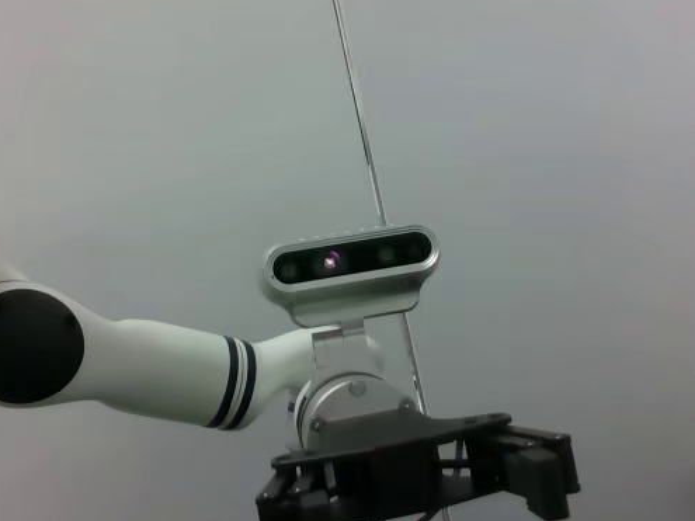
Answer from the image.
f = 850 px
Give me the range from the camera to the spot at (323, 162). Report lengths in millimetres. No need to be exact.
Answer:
758 mm
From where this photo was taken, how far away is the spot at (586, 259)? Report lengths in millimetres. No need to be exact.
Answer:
790 mm
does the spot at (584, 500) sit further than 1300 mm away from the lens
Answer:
No
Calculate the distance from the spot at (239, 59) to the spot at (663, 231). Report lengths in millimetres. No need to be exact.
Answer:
419 mm
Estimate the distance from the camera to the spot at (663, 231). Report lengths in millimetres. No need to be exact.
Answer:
802 mm
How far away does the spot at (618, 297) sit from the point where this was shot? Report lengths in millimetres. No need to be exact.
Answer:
793 mm
